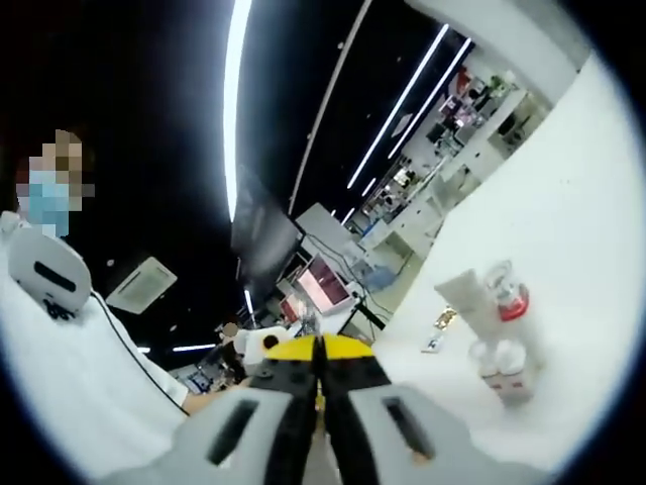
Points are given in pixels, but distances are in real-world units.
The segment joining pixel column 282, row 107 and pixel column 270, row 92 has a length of 332 millimetres.
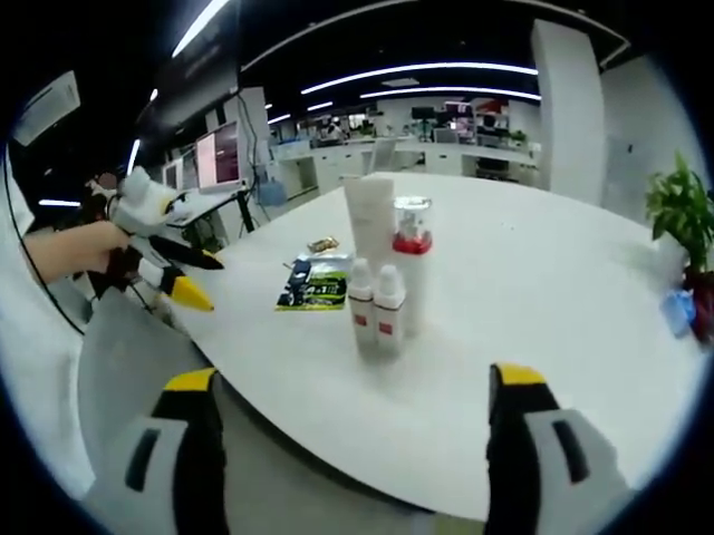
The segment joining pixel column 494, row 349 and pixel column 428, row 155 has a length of 2355 millimetres.
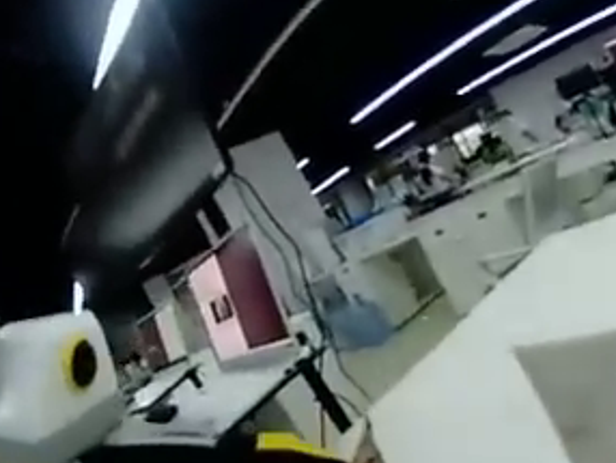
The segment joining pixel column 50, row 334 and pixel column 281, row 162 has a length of 5068 millimetres.
